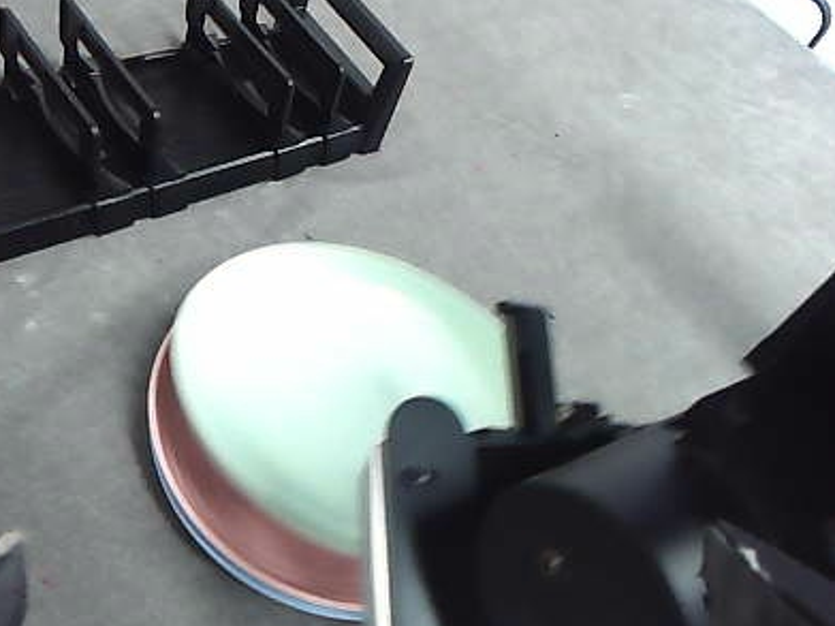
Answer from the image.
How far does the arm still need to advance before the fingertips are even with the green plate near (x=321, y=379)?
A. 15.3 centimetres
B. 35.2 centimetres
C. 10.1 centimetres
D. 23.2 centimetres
B
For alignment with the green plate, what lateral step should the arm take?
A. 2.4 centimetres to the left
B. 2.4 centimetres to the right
A
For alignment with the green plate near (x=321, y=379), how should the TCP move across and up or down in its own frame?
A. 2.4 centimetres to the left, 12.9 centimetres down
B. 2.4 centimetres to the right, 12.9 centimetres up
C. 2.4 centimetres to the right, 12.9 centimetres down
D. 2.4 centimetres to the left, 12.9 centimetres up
A
